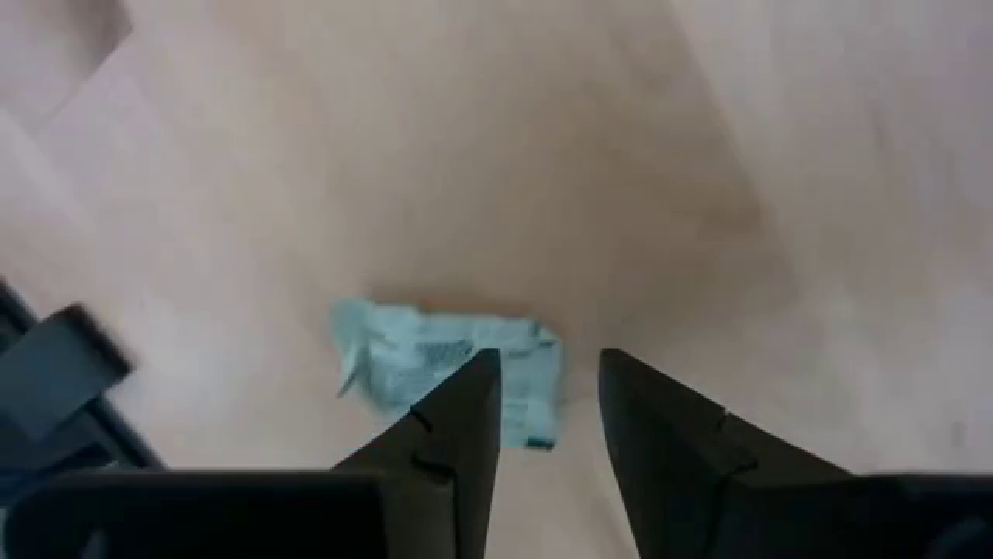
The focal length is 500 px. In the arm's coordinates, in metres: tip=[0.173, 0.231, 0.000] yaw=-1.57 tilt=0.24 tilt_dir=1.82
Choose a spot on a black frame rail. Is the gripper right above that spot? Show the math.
Black frame rail: pixel (56, 381)
Where the gripper would land: (555, 339)
Error right in the image ≈ -0.148 m
Error up in the image ≈ -0.028 m
Image right, in the arm's axes = (cos(yaw), sin(yaw)) = (cos(-1.57), sin(-1.57)) = (0.001, -1.000)
Image up, in the arm's axes = (-sin(yaw), cos(yaw)) = (1.000, 0.001)
Move = error right × image right + error up × image up = -0.148 × (0.001, -1.000) + (-0.028) × (1.000, 0.001) = (-0.028, 0.148) m
New position = tip + move = (0.173, 0.231) + (-0.028, 0.148) = (0.145, 0.379) m
Distance to move = √((-0.028)² + 0.148²) = 0.151 m
Lined up (within 0.02 m)? 0.151 ≥ 0.02, so no
